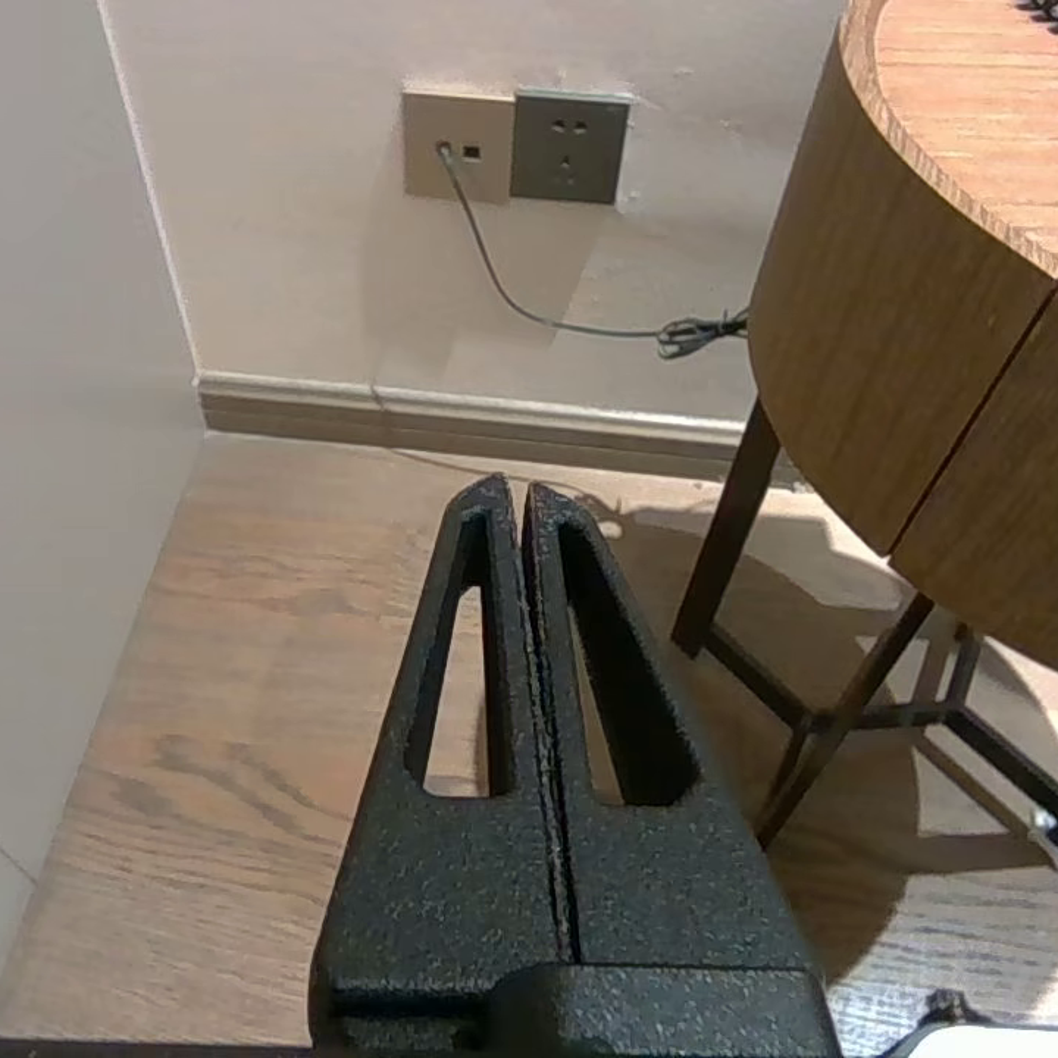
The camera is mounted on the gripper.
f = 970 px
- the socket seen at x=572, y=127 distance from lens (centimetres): 72
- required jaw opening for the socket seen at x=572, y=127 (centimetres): 8
